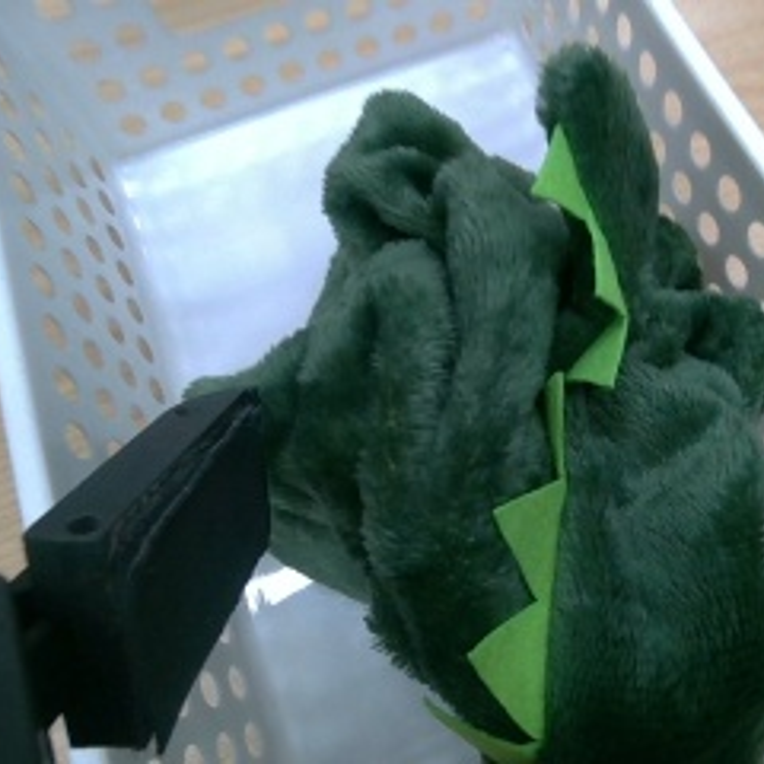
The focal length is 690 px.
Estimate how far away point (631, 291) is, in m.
0.122
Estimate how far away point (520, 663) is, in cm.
10.2
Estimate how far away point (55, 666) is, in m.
0.063
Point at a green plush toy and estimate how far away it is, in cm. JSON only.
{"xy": [520, 389], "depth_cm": 10.9}
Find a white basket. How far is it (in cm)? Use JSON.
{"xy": [154, 119], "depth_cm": 23.2}
